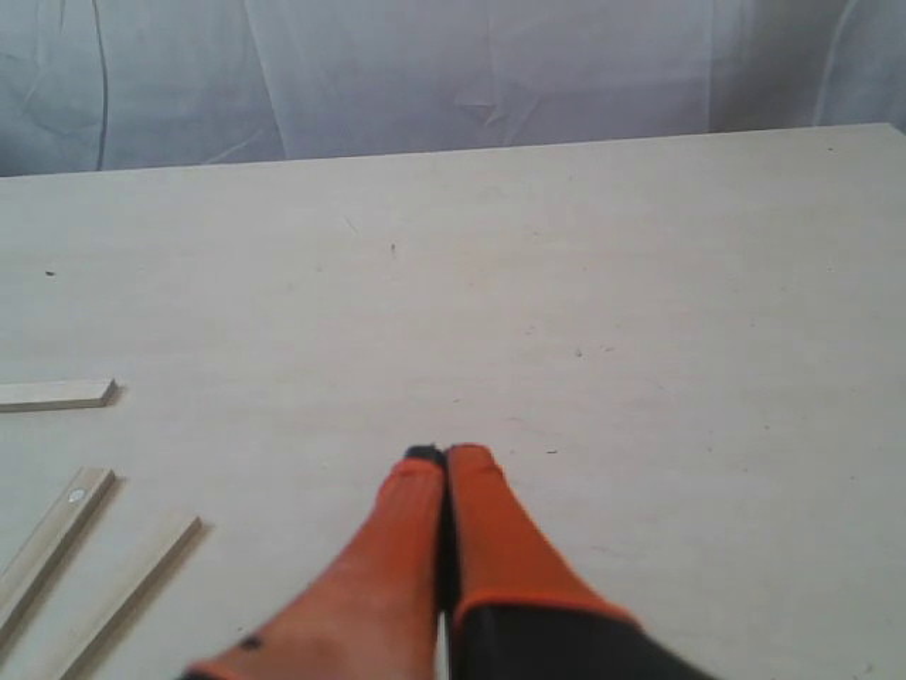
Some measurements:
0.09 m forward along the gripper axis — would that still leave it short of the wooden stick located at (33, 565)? yes
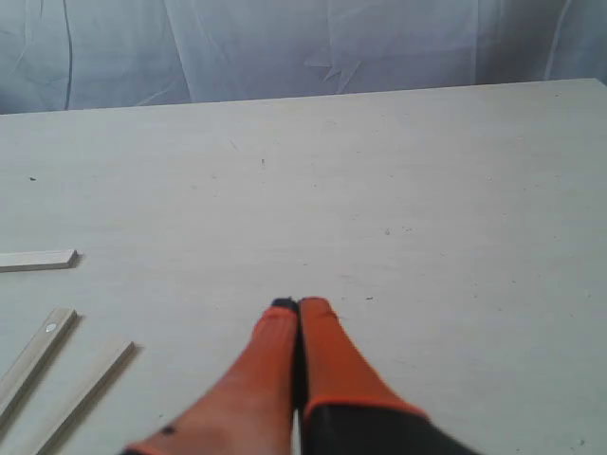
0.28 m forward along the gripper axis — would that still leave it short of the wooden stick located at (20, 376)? no
